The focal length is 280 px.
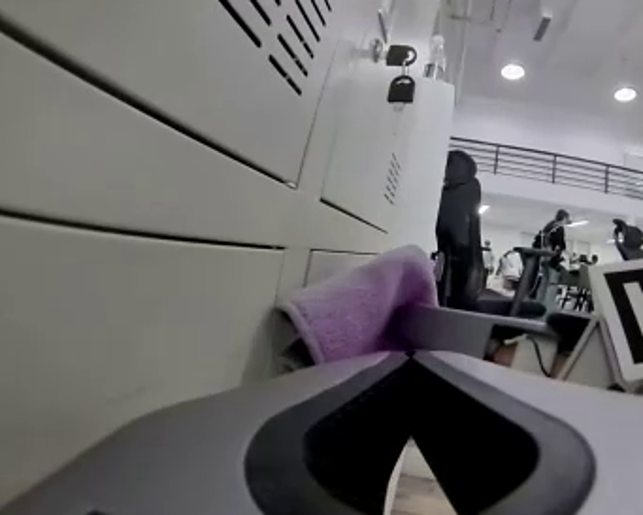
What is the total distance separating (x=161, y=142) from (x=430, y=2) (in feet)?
1.927

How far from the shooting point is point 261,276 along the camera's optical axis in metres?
0.141

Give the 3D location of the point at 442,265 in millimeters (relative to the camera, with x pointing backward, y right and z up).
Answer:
(-1373, 610, -53)

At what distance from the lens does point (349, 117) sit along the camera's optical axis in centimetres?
19.4

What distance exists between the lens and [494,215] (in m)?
5.599

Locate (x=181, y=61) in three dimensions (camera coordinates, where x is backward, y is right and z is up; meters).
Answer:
(-0.071, -0.044, 0.054)

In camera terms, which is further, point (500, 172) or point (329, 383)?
point (500, 172)

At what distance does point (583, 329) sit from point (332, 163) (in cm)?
18.1

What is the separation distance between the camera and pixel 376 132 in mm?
261

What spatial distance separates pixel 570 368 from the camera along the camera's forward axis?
100 mm

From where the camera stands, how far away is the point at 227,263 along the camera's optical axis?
0.117m

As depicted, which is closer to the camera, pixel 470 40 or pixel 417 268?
pixel 417 268

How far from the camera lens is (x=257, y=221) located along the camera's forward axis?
5.12 inches

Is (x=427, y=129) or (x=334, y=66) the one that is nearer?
(x=334, y=66)

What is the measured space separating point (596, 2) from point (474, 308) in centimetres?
575.1

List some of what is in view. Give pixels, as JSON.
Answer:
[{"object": "cloth", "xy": [355, 306]}]

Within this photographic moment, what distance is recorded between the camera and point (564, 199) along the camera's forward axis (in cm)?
470.6

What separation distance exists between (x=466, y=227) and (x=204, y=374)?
1323mm
